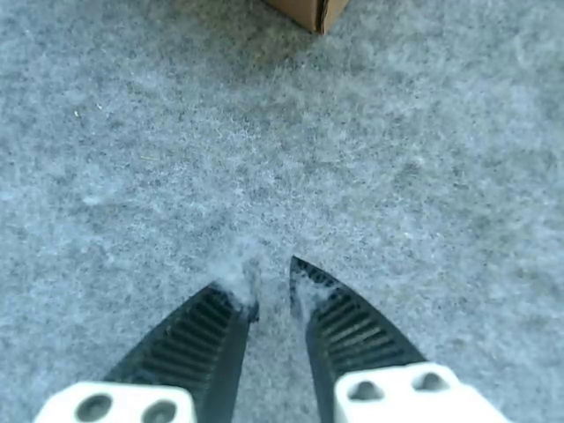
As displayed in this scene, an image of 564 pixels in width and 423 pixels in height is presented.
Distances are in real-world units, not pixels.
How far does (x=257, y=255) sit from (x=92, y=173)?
0.063m

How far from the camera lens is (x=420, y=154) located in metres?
0.128

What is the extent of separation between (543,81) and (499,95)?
1.4 centimetres

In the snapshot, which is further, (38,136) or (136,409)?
(38,136)

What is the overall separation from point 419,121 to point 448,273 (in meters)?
0.049

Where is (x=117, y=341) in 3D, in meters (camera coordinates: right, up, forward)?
(-0.055, -0.044, 0.134)

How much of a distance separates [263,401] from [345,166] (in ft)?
0.263

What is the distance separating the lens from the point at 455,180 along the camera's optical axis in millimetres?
127

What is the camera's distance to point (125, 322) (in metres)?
0.134

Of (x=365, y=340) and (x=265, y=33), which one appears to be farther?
(x=265, y=33)

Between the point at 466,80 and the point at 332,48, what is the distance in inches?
1.74

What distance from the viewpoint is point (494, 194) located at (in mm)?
126

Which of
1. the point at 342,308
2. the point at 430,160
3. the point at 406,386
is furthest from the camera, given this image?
the point at 430,160

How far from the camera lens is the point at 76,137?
138mm

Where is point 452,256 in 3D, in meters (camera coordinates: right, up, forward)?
(0.054, -0.014, 0.126)

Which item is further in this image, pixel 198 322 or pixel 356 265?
pixel 356 265

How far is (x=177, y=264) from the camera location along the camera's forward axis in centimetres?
13.3

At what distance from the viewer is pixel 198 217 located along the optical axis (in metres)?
0.133

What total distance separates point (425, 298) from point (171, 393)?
0.084m

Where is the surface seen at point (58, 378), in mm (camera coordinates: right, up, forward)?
(-75, -57, 135)

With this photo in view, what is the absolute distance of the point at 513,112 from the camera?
0.127 m

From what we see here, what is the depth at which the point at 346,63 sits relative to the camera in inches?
5.18

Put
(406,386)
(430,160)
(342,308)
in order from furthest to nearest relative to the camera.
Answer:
(430,160) > (342,308) > (406,386)
